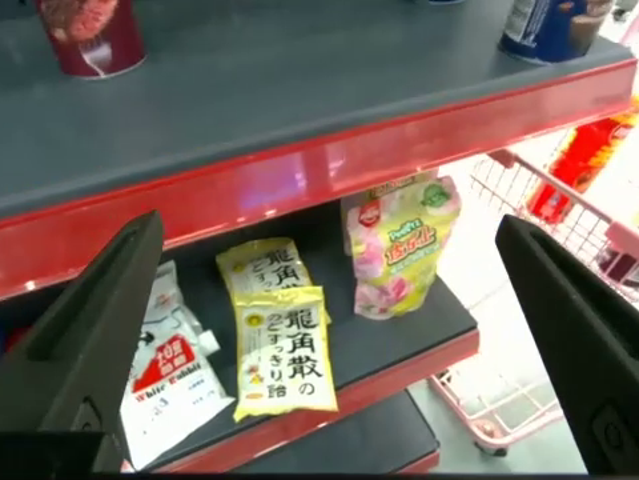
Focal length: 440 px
Looking at point <589, 308> and point <213, 316>, what sits nearer the lens is point <589, 308>.
Looking through the camera, point <377, 302> is about 0.641 metres away.
Comparing how far point <623, 347> and point <197, 191> are from the camera, the farther is point <197, 191>.
Point <424, 434> and point <377, 302> sit about 0.461 metres from each other.
Point <424, 434> sits 0.938 metres from the camera.
